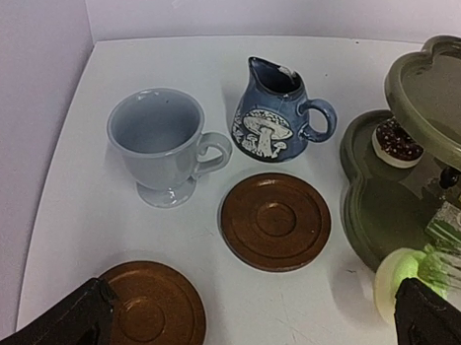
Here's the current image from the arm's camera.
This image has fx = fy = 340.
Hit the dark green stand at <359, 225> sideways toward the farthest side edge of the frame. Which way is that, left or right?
left
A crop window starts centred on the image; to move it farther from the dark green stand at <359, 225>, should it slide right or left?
left
